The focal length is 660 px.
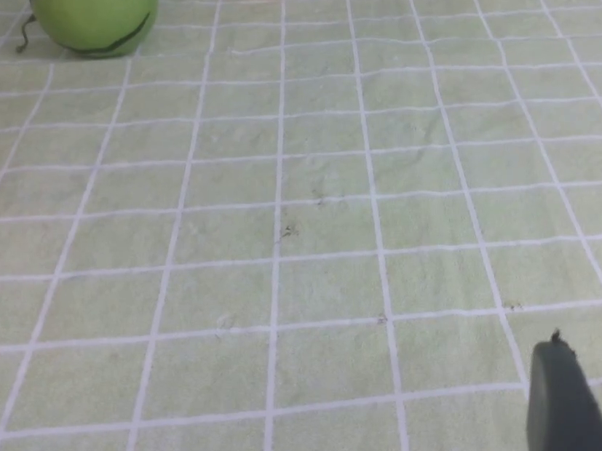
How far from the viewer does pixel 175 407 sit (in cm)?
26.1

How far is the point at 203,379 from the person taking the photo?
26.9 centimetres

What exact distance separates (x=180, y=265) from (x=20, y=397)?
0.085 metres

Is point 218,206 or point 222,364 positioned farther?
point 218,206

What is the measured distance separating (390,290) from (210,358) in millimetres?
83

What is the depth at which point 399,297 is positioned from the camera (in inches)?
11.43

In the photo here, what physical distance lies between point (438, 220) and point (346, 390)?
0.106 meters

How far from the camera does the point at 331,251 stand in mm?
315

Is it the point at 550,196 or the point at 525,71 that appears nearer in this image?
the point at 550,196

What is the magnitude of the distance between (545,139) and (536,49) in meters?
0.103

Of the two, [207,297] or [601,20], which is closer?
[207,297]

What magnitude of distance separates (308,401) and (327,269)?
70mm

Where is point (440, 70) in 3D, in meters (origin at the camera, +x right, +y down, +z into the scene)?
(0.091, -0.102, 0.426)

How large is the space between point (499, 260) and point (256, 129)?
0.547 ft

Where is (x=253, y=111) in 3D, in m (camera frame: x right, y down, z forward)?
(-0.029, -0.069, 0.407)

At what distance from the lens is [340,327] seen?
0.281m

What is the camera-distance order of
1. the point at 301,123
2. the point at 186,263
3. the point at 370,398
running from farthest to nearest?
the point at 301,123
the point at 186,263
the point at 370,398

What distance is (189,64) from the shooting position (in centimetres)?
45.3

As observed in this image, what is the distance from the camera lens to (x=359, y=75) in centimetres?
42.8

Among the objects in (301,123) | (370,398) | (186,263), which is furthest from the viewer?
(301,123)

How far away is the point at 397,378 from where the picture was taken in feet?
0.853

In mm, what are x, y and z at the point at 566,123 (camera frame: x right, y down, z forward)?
(155, -60, 373)

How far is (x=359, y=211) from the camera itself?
1.095ft
